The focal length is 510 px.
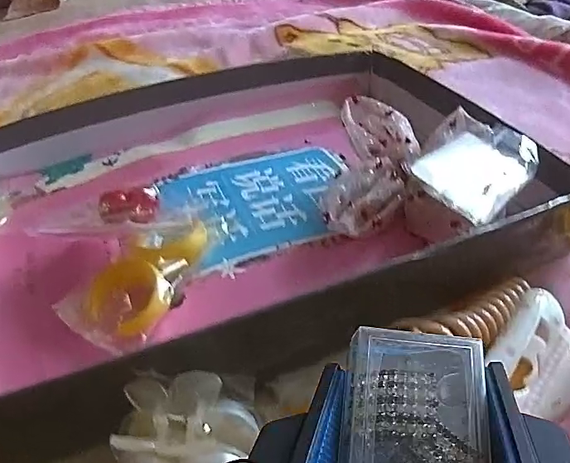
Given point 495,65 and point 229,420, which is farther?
point 495,65

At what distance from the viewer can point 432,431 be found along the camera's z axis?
0.313ft

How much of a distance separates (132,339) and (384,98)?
0.874ft

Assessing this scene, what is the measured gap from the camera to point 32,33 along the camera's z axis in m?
0.593

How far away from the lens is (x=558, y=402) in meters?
0.145

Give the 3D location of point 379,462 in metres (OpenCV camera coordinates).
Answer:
(0.017, 0.045, 0.091)

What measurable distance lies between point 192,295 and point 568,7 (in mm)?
1461

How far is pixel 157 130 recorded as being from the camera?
0.347 m

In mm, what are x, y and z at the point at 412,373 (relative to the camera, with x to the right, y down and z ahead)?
(27, 31, 105)

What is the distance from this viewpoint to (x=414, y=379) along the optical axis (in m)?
0.103

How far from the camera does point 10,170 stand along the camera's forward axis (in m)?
0.314

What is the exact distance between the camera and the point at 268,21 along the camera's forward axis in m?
0.602

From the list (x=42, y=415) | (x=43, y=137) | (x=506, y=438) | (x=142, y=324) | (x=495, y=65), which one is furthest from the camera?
(x=495, y=65)

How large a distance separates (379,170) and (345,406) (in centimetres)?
16.5

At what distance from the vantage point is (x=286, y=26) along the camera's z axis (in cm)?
55.6

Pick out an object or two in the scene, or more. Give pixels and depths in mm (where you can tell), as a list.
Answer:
- cream scrunchie (184, 422): 144 mm
- beige coil band (478, 315)
- small clear plastic case (416, 435)
- red bead packet (126, 204): 227 mm
- shallow dark box (453, 269): 196 mm

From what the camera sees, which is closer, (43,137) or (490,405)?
(490,405)

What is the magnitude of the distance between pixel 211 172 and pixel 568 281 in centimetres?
20.6
